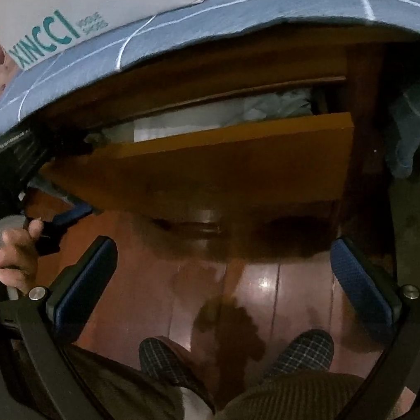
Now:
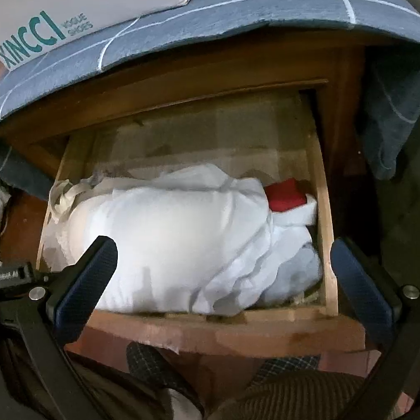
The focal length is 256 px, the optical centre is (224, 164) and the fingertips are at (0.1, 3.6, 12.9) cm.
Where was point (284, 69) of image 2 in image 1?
[302, 67]
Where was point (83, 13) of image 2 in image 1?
[98, 11]
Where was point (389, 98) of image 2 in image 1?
[406, 95]
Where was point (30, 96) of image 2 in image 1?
[48, 96]
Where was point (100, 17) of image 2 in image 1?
[115, 16]
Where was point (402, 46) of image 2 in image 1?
[419, 43]
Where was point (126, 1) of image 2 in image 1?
out of view
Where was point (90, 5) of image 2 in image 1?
[105, 4]
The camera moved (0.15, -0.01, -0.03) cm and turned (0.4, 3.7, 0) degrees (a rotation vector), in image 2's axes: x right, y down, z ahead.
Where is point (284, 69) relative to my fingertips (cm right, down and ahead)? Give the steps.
Same point in image 1: (302, 67)
Lens distortion: too large to triangulate
Depth by eye ≈ 17.7 cm
Right of the camera ≈ 4.5 cm
Down from the camera ≈ -7.0 cm
From the fingertips = (right, down, depth) - fingertips = (4.5, -7.0, 17.7) - (0.1, 3.6, 12.9) = (4.4, -10.6, 4.8) cm
Between the fingers? no
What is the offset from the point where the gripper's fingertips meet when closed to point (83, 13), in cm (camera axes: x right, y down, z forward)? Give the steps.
Same point in image 1: (98, 11)
Lens distortion: too large to triangulate
Depth by eye ≈ 13.9 cm
Right of the camera ≈ -10.1 cm
Down from the camera ≈ -10.9 cm
From the fingertips = (right, down, depth) - fingertips = (-10.1, -10.9, 13.9) - (0.1, 3.6, 12.9) = (-10.2, -14.5, 1.0) cm
Between the fingers? no
